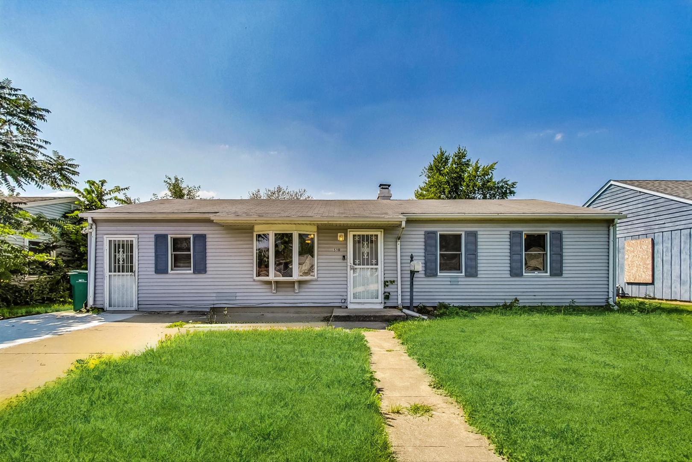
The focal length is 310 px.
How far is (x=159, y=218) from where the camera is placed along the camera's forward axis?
8555mm

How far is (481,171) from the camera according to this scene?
83.1ft

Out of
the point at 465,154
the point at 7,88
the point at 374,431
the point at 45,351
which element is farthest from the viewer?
the point at 465,154

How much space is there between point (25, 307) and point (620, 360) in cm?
1462

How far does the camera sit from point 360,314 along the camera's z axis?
298 inches

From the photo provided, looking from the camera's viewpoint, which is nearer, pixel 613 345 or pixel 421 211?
pixel 613 345

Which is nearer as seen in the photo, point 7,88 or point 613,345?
point 613,345

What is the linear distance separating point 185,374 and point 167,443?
1449 mm

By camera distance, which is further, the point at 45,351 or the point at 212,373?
the point at 45,351

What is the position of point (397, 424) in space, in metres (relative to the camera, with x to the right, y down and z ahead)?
(0.45, 1.66, 2.65)

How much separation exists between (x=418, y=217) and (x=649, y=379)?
19.1ft

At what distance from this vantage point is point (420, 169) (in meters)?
28.5

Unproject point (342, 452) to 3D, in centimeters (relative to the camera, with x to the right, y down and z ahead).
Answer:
(-2, 151, 211)

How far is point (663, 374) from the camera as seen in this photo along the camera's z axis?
3629mm

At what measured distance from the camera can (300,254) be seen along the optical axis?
852cm

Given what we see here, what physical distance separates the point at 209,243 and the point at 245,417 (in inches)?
273

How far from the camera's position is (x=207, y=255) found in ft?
28.4

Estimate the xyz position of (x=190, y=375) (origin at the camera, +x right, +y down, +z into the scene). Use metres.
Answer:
(-1.78, 1.65, 3.52)

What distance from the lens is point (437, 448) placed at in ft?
7.54

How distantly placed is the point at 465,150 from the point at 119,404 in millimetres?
27304

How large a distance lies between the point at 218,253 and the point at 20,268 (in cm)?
622

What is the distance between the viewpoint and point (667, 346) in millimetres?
4887

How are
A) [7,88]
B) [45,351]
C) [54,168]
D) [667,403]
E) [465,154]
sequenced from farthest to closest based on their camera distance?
[465,154] > [54,168] > [7,88] > [45,351] > [667,403]
